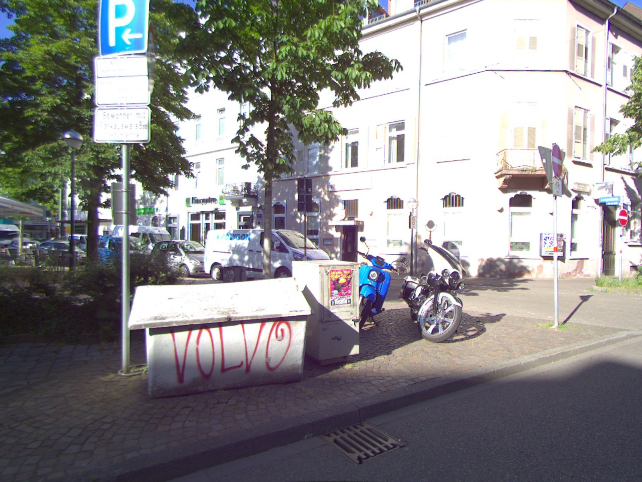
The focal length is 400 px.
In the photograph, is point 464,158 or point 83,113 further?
point 464,158

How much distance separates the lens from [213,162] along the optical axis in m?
31.1

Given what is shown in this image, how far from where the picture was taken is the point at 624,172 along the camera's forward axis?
846 inches

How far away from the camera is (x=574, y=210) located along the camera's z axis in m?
19.7

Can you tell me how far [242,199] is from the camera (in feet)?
91.2

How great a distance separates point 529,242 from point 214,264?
1453 cm

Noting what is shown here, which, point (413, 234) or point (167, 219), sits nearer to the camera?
point (413, 234)

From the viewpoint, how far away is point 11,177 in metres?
23.5

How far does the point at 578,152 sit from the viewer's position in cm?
1904

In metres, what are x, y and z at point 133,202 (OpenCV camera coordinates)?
(-17.81, -3.50, 38.28)

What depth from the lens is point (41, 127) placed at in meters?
16.3

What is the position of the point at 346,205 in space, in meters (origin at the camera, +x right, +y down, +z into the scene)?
(1.61, -2.17, 24.87)

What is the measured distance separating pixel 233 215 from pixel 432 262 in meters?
25.1

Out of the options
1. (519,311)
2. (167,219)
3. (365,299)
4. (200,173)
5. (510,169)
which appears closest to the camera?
(365,299)

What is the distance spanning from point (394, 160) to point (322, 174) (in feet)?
16.1

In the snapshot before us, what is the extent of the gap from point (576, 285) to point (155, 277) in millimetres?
14730

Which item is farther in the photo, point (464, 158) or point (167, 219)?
point (167, 219)

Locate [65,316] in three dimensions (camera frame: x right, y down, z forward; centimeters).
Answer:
(-365, 104, 579)

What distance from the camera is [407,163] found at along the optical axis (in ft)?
68.6

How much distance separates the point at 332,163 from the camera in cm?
2396

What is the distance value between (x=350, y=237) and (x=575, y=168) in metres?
12.5

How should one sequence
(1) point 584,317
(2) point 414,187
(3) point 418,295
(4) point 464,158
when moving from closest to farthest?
(3) point 418,295
(1) point 584,317
(4) point 464,158
(2) point 414,187

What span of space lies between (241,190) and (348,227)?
9.45 m
